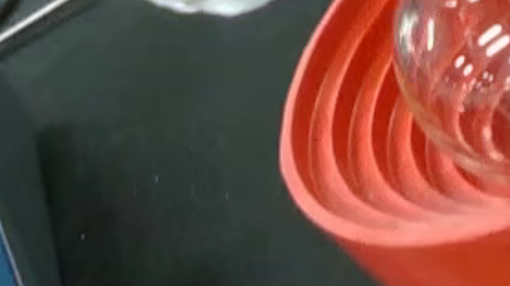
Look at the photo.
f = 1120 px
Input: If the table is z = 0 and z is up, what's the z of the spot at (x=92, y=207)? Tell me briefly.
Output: The spot at (x=92, y=207) is 0 in above the table.
